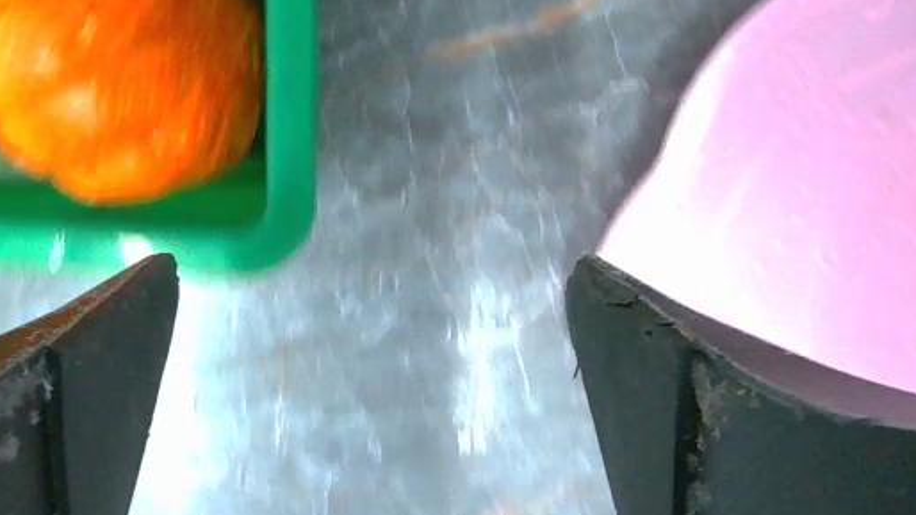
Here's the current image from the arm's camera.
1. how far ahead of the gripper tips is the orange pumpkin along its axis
3.9 centimeters
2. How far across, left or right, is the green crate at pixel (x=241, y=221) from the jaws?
3.3 centimeters to the left
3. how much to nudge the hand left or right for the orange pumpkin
5.8 centimeters to the left
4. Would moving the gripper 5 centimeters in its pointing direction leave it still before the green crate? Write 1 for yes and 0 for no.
0
